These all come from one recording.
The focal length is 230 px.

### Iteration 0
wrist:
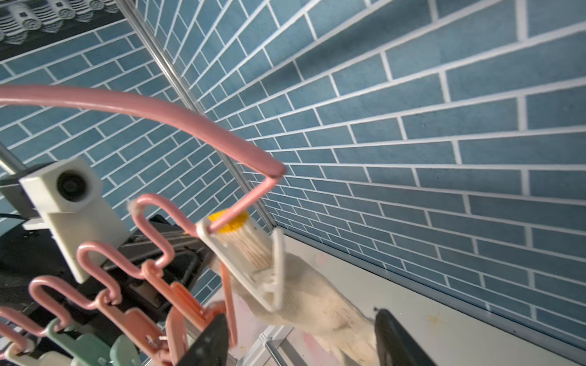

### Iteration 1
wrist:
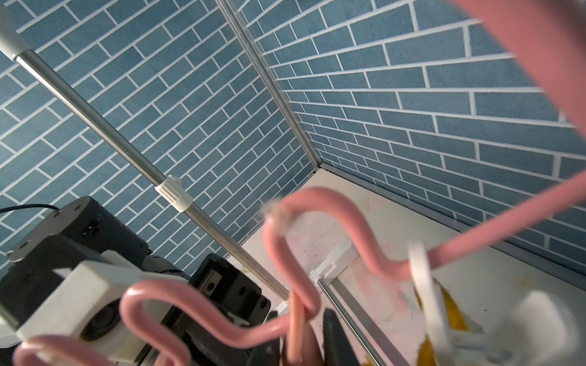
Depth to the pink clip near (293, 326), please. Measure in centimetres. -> approximately 7.1 cm
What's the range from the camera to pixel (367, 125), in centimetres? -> approximately 55.0 cm
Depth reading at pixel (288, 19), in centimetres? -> approximately 51.8 cm
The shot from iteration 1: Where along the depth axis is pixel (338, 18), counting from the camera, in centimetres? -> approximately 40.8 cm
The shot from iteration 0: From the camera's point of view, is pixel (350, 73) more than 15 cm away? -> yes
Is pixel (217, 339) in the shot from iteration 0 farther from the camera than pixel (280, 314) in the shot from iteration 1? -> no
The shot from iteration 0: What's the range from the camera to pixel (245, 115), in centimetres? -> approximately 62.9 cm
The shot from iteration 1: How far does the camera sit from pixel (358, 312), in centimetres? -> approximately 48.0 cm
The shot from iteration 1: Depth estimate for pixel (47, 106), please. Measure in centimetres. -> approximately 57.8 cm
